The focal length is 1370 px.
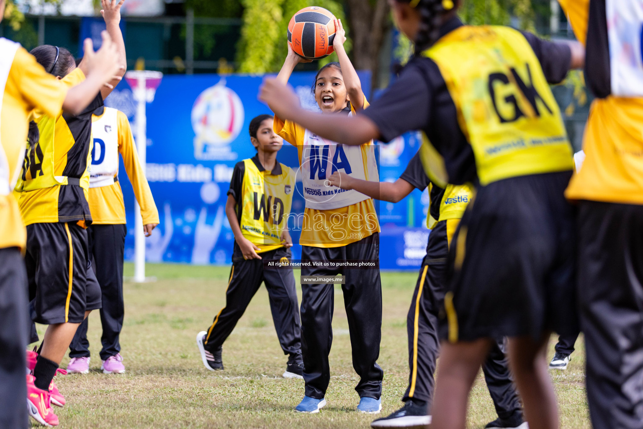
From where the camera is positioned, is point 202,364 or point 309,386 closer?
point 309,386

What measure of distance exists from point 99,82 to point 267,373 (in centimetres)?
609

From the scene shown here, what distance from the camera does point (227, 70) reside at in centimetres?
4328

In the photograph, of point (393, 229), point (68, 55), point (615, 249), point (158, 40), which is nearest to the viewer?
point (615, 249)

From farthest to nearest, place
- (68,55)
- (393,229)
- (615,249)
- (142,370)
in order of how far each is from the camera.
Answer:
(393,229) > (142,370) > (68,55) > (615,249)

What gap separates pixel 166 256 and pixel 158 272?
130 inches

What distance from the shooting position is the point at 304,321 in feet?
29.3

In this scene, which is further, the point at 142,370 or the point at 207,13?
the point at 207,13

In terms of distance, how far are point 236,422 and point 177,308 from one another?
36.9ft

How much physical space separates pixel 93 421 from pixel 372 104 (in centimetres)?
369

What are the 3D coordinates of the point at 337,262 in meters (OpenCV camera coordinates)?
(0.10, 0.31, 8.99)

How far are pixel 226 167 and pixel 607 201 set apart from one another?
26.3m

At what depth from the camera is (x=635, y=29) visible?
4617mm

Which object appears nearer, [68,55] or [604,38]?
[604,38]

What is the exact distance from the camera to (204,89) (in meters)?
31.2

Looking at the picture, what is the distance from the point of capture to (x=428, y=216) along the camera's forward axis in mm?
8969

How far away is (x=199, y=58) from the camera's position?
45312 millimetres

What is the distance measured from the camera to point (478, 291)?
15.2ft

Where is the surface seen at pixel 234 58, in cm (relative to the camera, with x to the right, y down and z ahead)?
(-291, -522, 4594)

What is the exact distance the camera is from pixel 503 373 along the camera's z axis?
25.3ft

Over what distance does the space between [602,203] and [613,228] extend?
0.31ft

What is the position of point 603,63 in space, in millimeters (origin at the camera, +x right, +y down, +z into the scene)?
(971, -518, 4723)

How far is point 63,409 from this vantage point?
28.1ft
